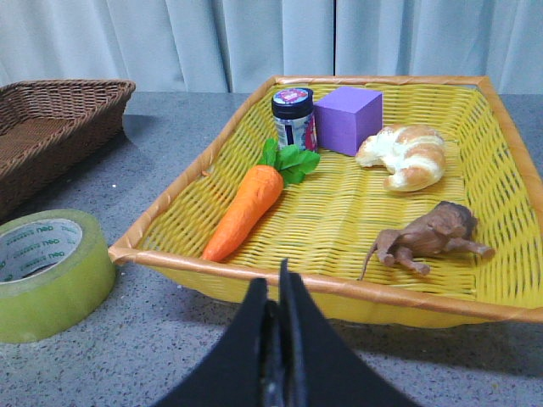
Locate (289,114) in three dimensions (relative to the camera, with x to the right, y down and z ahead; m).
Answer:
(0.023, -0.088, 0.468)

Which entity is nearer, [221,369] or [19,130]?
[221,369]

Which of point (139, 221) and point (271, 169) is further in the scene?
point (271, 169)

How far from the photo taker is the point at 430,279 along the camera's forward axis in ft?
1.087

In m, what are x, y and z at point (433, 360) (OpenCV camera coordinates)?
(0.110, 0.112, 0.284)

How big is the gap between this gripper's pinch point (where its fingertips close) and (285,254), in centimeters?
25.7

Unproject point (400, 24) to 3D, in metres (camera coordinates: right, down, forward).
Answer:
(0.201, -0.261, 0.647)

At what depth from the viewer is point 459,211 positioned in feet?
1.137

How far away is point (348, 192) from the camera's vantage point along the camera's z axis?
451 millimetres

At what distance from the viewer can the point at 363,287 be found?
0.248 m

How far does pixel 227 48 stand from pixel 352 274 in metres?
0.528

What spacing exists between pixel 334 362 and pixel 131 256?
0.775 ft

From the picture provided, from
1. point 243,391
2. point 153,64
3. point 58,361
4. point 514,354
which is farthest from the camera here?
point 153,64

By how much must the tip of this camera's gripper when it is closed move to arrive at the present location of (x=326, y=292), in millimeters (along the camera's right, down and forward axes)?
(32, 28, 136)

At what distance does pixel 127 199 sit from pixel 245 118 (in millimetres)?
168

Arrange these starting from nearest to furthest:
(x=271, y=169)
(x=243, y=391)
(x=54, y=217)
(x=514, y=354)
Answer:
(x=243, y=391) < (x=514, y=354) < (x=54, y=217) < (x=271, y=169)

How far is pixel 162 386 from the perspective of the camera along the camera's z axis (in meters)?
0.283

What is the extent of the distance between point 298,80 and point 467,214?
313 mm

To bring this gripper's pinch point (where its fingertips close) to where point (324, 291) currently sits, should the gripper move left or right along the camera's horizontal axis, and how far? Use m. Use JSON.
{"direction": "right", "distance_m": 0.031}

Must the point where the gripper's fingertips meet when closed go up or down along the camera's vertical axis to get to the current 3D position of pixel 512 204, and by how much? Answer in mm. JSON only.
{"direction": "up", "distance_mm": 23}

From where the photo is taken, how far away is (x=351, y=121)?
18.97 inches

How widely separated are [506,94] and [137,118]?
0.599 m

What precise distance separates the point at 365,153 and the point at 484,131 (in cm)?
12.5

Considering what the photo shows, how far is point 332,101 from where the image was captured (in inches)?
19.97

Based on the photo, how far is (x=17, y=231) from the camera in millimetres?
369

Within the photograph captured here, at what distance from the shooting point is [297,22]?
67.4cm
